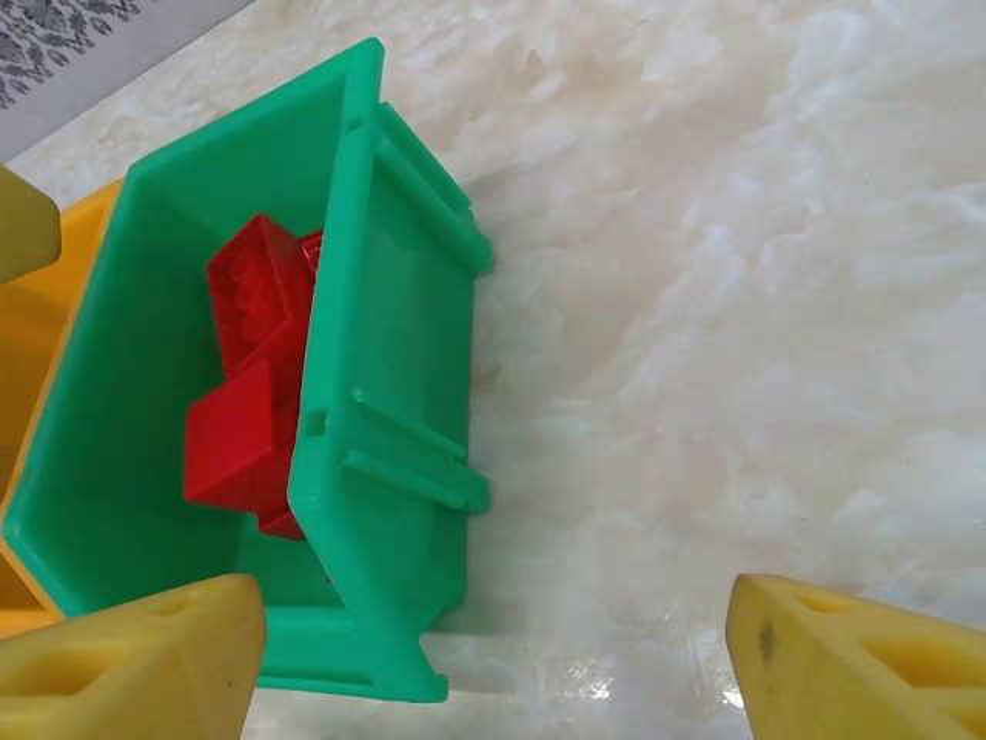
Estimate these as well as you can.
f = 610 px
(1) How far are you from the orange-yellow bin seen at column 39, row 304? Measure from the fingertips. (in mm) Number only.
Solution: 310
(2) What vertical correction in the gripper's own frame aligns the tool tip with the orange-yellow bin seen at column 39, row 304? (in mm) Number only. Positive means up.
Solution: -24
